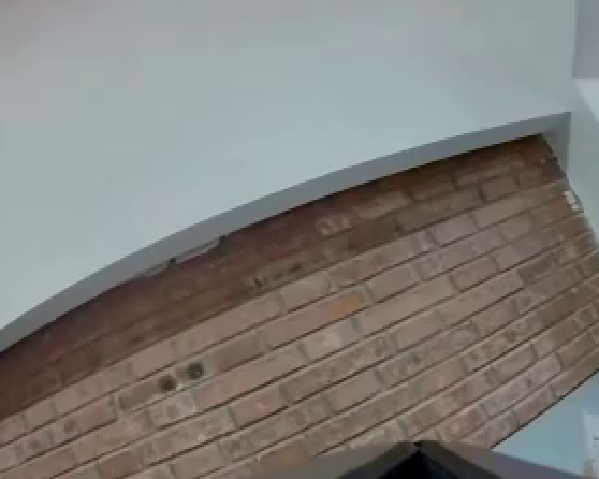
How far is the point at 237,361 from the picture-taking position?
65.9 cm

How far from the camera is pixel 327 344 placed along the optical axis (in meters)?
0.648

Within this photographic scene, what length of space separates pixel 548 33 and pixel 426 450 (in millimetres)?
981

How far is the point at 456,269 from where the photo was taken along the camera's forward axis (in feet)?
2.176

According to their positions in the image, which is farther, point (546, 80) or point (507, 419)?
point (546, 80)

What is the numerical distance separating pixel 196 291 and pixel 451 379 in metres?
0.578

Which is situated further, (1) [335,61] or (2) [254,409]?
(1) [335,61]

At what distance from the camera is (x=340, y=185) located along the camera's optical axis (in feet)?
2.217

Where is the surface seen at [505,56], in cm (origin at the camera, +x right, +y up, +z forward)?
(49.3, 50.9, 69.3)

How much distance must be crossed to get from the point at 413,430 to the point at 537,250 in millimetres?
537

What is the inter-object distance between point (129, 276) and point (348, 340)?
0.472 m

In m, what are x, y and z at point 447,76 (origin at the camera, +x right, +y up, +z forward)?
(0.316, 0.395, 0.676)

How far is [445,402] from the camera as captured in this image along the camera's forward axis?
57.5 centimetres

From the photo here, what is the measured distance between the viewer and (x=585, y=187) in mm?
651

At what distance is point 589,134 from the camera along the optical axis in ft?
1.930

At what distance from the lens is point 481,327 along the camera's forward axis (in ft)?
2.015

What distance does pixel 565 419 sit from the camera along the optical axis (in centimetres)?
46.1

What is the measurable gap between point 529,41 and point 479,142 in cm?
36.9

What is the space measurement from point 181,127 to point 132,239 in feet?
0.780

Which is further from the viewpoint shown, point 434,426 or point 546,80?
point 546,80

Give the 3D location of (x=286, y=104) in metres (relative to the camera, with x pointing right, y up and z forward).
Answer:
(-0.035, 0.276, 0.677)
